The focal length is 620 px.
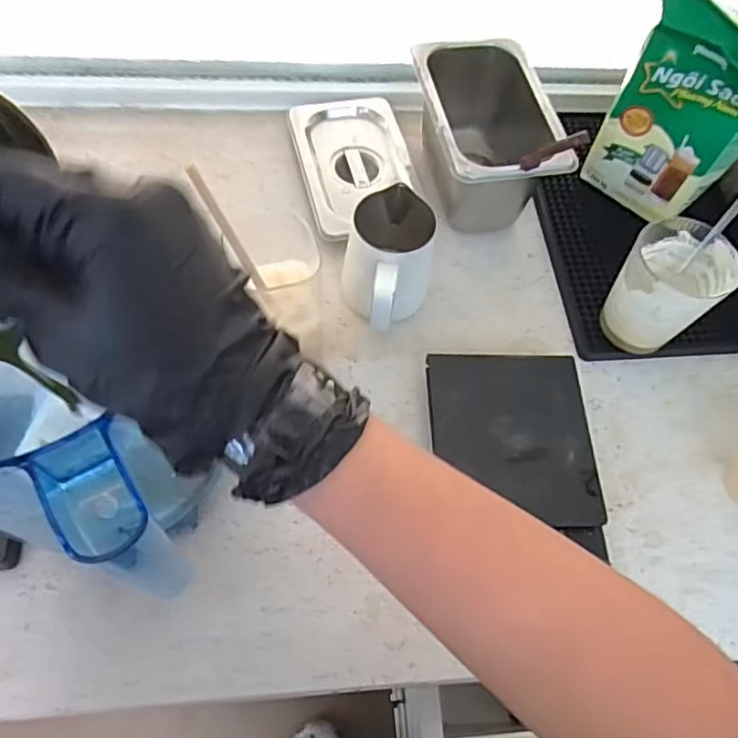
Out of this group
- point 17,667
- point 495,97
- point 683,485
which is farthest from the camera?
point 495,97

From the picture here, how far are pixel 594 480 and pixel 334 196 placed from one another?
33.6 centimetres

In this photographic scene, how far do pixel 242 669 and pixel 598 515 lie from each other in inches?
10.43

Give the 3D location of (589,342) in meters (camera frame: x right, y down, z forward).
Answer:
(0.189, -0.022, 0.534)

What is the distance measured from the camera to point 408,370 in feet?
1.67

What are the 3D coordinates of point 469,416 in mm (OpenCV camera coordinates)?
(76, 36, 471)

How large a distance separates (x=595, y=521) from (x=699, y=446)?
12.6 cm

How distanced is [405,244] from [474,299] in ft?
0.32

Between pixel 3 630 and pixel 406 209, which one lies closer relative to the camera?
pixel 3 630

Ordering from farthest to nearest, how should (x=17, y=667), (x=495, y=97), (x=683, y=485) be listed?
(x=495, y=97), (x=683, y=485), (x=17, y=667)

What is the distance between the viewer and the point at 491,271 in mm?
568

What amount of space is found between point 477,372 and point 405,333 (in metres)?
0.07

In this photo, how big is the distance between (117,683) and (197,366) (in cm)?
31.1

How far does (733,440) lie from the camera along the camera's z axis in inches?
19.80

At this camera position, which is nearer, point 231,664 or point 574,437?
point 231,664

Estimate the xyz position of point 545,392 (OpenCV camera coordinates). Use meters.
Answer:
(0.136, 0.018, 0.479)

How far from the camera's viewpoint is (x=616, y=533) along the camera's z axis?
0.46 meters

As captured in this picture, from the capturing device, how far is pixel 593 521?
44.1 centimetres

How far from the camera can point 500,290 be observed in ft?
1.83

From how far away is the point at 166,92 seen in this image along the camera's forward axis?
63.0cm

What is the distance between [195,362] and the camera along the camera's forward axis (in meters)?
0.19

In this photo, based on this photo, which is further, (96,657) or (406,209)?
(406,209)

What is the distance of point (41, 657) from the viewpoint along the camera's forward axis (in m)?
0.40
